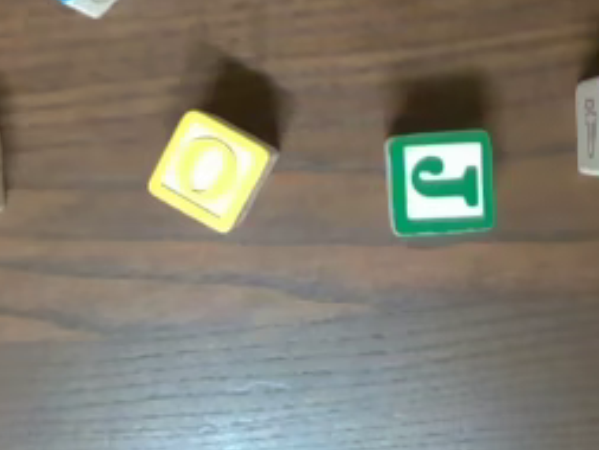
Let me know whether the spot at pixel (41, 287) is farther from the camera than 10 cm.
Yes
